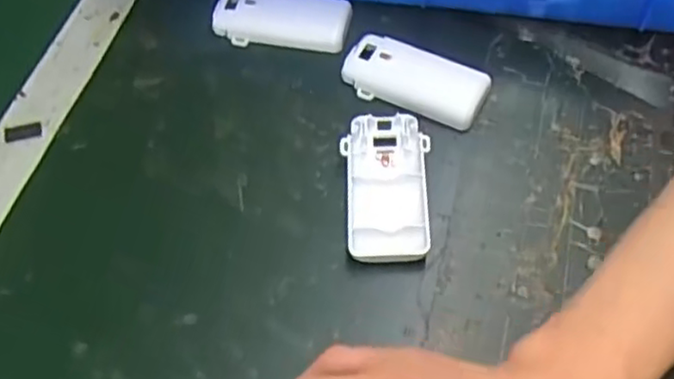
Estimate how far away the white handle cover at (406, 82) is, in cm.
43.9
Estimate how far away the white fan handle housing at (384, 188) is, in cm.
40.0
